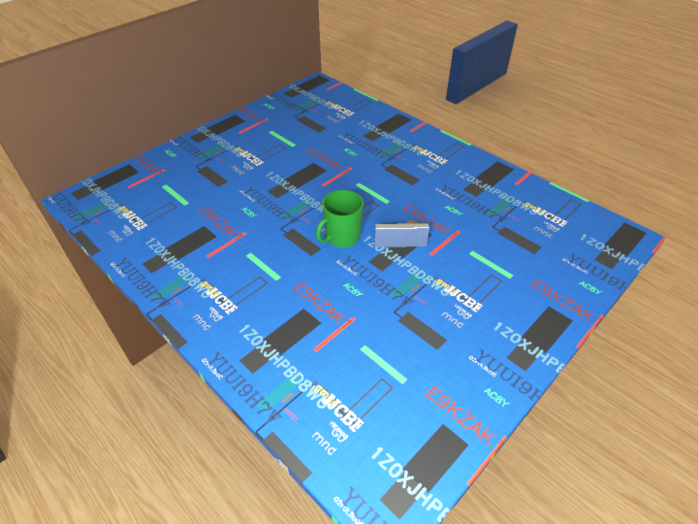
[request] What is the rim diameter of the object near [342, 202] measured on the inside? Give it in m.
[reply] 0.080
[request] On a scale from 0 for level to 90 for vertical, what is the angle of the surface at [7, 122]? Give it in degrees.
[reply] 90
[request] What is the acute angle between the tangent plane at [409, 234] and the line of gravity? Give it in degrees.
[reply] 0
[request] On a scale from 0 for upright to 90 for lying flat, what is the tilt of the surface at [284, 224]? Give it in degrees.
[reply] 90
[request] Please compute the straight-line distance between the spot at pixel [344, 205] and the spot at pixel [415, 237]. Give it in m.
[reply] 0.174
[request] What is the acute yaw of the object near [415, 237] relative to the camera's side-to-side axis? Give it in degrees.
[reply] 1
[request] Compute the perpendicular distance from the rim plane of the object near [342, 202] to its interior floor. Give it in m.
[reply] 0.090
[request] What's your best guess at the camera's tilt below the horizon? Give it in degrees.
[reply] 47
